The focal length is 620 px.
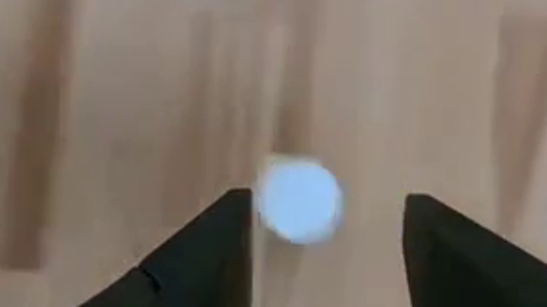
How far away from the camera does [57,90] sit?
0.859 feet

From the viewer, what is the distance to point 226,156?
271 mm

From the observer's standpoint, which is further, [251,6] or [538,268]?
[251,6]

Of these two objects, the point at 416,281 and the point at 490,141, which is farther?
the point at 490,141

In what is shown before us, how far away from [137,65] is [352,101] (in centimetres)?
9.6

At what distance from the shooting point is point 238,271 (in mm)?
89

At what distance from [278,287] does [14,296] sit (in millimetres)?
111

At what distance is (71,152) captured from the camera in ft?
0.86

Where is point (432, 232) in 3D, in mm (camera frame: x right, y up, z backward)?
(23, -11, -89)

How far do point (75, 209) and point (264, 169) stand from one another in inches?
3.25

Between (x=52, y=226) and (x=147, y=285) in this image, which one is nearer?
(x=147, y=285)

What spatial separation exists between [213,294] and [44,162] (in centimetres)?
21.0

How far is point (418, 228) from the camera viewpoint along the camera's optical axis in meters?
0.10

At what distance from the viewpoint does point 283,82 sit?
10.78 inches

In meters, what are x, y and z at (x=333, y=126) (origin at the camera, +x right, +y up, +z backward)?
(0.027, 0.013, -0.276)

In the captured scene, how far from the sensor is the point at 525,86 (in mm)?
288

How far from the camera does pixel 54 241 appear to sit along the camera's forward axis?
10.29 inches

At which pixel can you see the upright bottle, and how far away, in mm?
(299, 199), 210 mm
